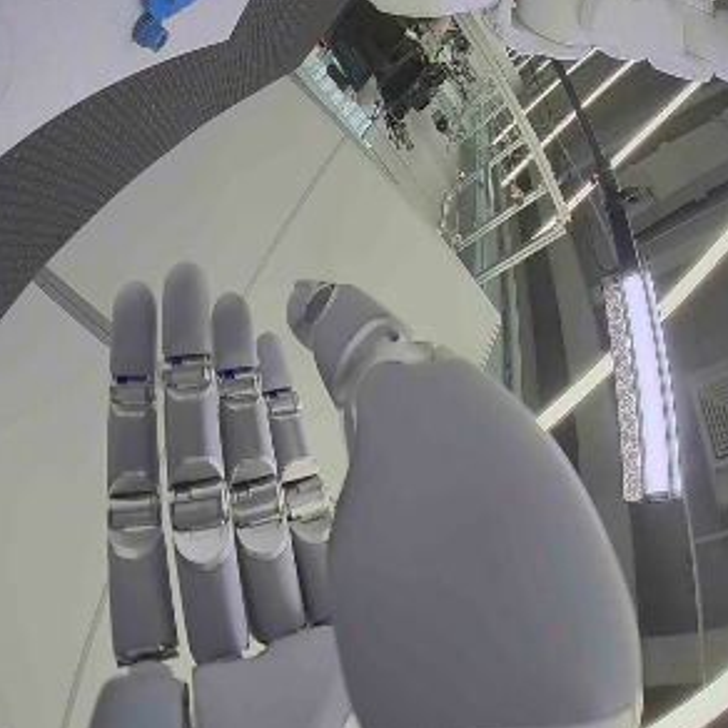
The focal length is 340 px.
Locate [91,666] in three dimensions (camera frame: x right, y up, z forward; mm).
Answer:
(-1002, -828, 766)

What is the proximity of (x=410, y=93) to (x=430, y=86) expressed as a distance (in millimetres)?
169

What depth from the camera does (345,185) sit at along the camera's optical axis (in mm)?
1398

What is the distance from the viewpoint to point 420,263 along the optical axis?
1630 millimetres

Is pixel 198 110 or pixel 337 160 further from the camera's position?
pixel 337 160

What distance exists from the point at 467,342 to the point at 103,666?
6.818 ft

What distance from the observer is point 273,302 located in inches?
49.78

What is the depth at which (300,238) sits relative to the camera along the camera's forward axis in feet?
4.319

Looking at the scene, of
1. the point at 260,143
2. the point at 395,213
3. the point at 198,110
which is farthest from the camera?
the point at 395,213

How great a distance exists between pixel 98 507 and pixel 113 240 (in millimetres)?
662

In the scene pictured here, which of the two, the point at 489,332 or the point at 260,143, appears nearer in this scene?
the point at 260,143

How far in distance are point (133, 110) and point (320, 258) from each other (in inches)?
43.99

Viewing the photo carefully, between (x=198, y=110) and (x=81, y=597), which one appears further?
(x=81, y=597)

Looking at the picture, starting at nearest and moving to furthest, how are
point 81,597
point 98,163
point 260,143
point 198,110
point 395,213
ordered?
point 98,163
point 198,110
point 81,597
point 260,143
point 395,213

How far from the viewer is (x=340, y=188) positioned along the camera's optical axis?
138.7 cm

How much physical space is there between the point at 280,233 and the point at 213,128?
0.408 meters

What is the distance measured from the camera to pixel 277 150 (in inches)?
48.23

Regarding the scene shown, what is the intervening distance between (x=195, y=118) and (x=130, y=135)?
0.495 feet

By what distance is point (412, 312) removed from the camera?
160.7cm

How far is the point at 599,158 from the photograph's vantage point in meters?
0.621

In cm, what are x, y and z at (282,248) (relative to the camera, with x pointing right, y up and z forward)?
(-31.2, 36.5, 127.9)

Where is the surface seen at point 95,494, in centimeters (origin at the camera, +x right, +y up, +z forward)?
(-84.0, -29.7, 82.3)

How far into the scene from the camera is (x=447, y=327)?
5.745 ft
